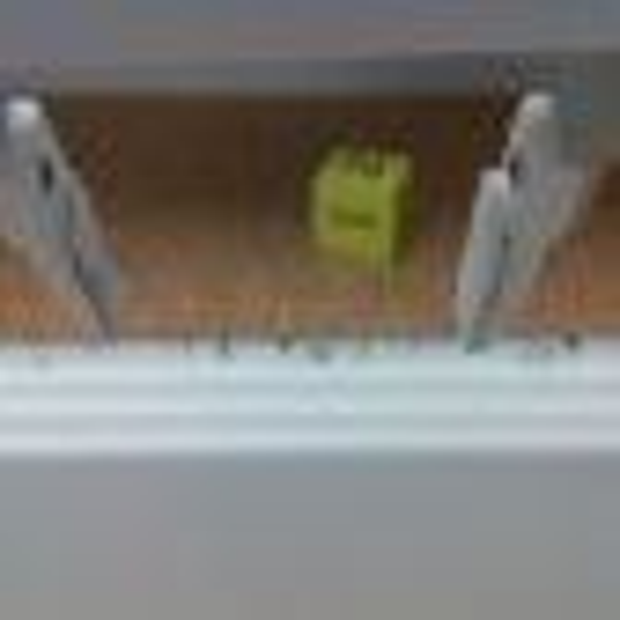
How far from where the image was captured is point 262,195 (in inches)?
15.05

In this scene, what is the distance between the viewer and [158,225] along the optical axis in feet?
1.162

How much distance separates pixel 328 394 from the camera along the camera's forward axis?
269 millimetres

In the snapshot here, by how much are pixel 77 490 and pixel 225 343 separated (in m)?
0.071

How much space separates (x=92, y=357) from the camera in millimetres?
281

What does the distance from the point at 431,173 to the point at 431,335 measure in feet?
0.482

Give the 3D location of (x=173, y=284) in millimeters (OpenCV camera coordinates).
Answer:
(-58, -11, 311)

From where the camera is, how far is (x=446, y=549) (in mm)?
271

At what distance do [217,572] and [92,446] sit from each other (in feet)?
0.214

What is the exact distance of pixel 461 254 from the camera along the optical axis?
33.7 centimetres

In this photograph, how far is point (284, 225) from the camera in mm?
354

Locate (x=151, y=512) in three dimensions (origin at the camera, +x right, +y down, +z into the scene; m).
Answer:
(-0.055, 0.067, 0.260)

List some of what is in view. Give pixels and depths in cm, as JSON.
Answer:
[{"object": "yellow block", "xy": [357, 202], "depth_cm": 32.4}]

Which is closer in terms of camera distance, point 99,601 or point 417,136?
point 99,601

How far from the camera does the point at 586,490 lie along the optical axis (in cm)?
25.8

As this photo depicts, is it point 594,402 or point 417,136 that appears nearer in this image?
point 594,402

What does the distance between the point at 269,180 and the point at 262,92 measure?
0.480ft
